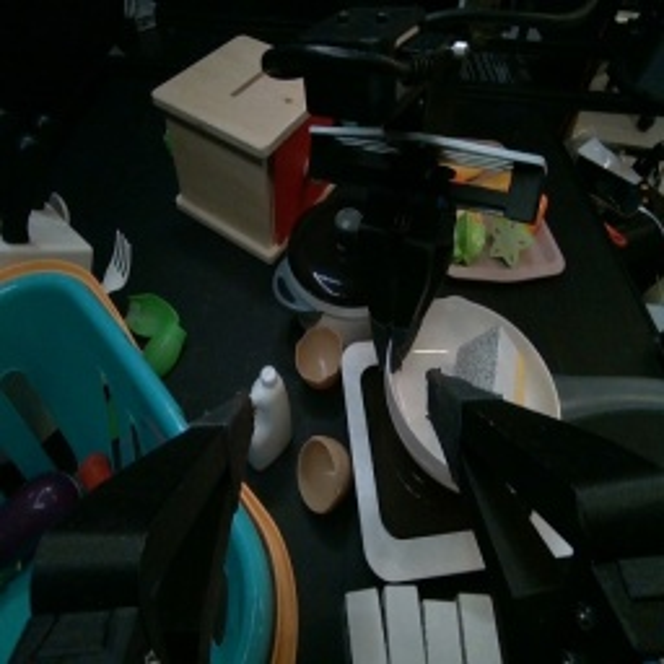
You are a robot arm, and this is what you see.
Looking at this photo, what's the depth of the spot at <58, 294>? roughly 25.8 cm
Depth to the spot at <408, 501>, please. roughly 32.3 cm
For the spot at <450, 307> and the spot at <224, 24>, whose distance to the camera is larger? the spot at <224, 24>
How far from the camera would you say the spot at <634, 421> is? roughly 40.5 cm
